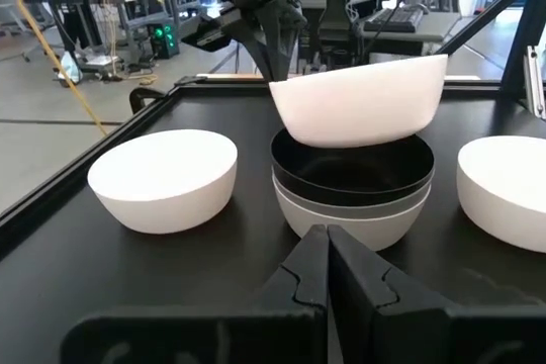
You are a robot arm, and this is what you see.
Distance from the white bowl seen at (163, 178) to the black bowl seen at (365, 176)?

258 mm

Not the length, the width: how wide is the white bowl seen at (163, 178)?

138 mm

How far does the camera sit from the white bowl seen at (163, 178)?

427 mm

